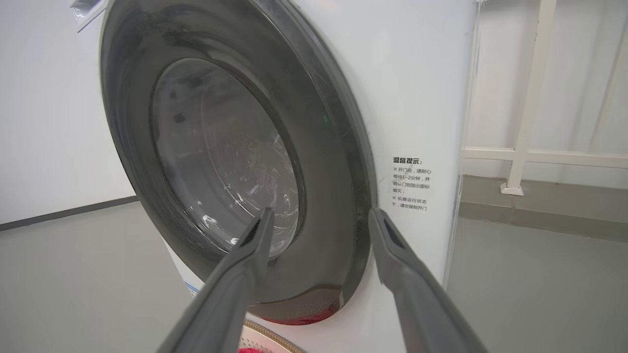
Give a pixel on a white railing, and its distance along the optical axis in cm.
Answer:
[521,154], 87.4 cm

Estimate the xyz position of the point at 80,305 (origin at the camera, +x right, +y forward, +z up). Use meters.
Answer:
(-0.800, 0.796, -0.386)

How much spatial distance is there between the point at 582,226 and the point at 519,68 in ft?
1.793

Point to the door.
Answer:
(333, 162)

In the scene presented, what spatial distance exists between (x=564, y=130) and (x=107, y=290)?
5.616 ft

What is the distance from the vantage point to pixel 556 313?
52.2 centimetres

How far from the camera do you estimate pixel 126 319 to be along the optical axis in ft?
2.406

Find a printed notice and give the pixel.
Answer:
[411, 183]

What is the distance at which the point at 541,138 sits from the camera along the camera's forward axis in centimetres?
83.4

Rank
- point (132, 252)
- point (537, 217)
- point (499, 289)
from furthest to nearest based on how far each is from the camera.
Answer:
point (132, 252) > point (537, 217) > point (499, 289)

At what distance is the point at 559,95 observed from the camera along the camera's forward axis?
753mm

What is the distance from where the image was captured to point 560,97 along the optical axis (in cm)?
75.4

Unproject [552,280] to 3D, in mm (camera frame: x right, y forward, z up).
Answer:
(625, 602, -226)

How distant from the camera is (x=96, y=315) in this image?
0.760 meters

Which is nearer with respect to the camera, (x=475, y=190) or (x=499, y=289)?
(x=499, y=289)

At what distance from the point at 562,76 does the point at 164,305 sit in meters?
1.480

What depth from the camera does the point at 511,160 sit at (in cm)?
89.3

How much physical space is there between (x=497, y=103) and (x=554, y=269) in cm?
56.6

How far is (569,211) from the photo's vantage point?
2.422 feet

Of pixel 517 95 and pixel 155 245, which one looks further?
pixel 155 245
